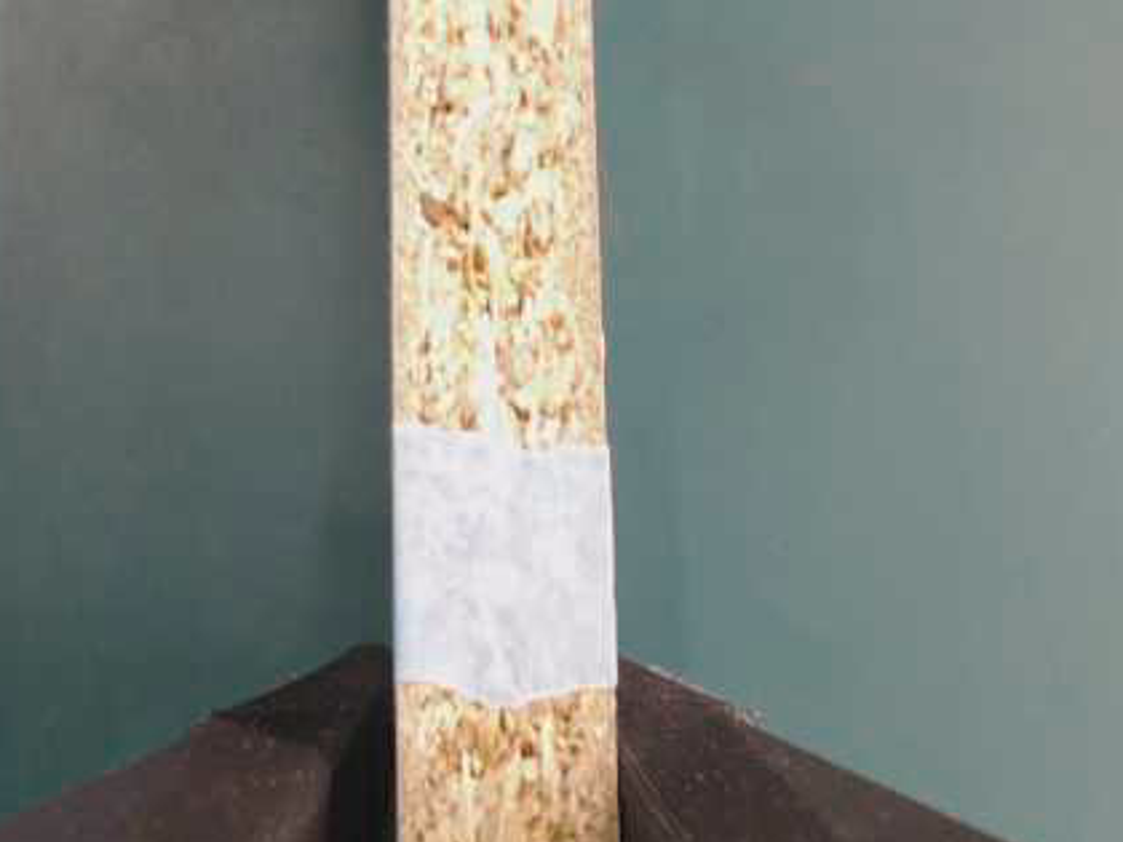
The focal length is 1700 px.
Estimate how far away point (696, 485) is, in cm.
16.8
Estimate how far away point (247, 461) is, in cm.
16.6
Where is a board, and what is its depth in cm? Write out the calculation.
Pixel: (501, 322)
Endpoints: (394, 607), (614, 605)
Apparent span = √((614 − 394)² + (607 − 605)²) = 220 px
True span ≈ 1.6 cm
Distance from the camera = focal length × true span ÷ apparent span = 1700 × 1.6 ÷ 220 = 12.4 cm
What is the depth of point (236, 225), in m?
0.170
